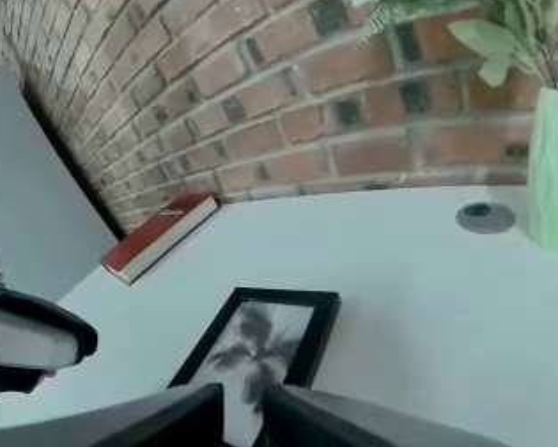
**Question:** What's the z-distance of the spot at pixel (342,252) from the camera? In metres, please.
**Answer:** 0.287 m

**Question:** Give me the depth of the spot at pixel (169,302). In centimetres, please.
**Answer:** 32.7 cm

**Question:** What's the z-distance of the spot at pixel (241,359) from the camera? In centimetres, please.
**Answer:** 19.6 cm

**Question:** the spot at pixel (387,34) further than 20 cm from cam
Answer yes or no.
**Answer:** yes

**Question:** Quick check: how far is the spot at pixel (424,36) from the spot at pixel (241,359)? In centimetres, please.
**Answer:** 35.6 cm

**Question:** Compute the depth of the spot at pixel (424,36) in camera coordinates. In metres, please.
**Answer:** 0.241 m

